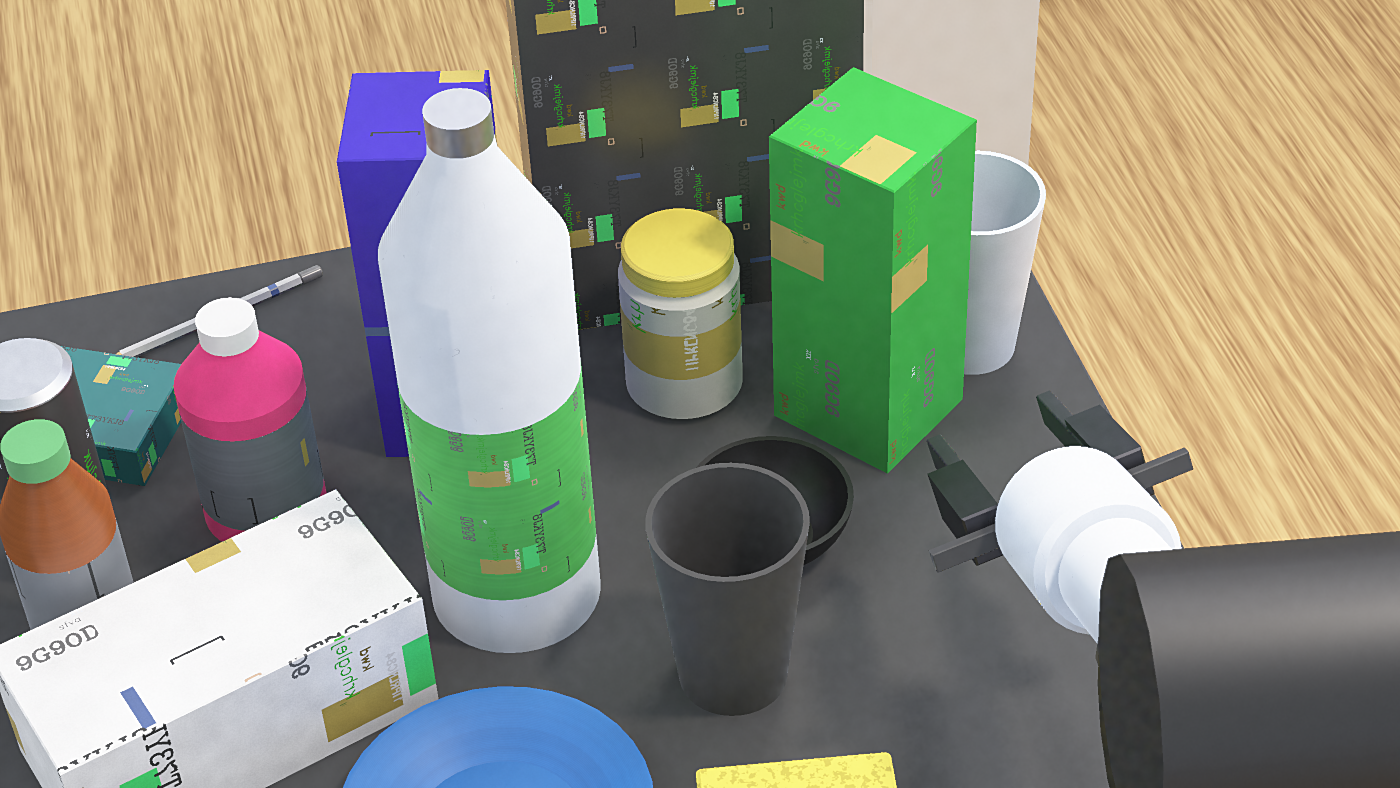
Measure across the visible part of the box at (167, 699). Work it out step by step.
Actual size: about 19.7 cm
Opposite edges: (29, 763), (411, 587)
Apparent size = sqrt((411 - 29)^2 + (763 - 587)^2) = 421 px
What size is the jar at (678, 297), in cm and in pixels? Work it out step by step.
Actual size: about 11.6 cm
Opposite edges: (676, 209), (683, 418)
Apparent size = sqrt((683 - 676)^2 + (418 - 209)^2) = 209 px
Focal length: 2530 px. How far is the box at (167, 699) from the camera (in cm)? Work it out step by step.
Distance = focal length * actual size / apparent size = 2530 * 19.7 / 421 = 118.4 cm
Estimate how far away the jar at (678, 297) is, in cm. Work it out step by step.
Distance = focal length * actual size / apparent size = 2530 * 11.6 / 209 = 140.4 cm
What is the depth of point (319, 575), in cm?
122.3
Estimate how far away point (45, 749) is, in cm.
115.1
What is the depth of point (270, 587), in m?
1.22
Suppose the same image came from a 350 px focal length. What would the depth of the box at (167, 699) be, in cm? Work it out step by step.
Distance = focal length * actual size / apparent size = 350 * 19.7 / 421 = 16.4 cm
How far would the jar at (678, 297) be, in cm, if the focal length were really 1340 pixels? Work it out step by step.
Distance = focal length * actual size / apparent size = 1340 * 11.6 / 209 = 74.4 cm
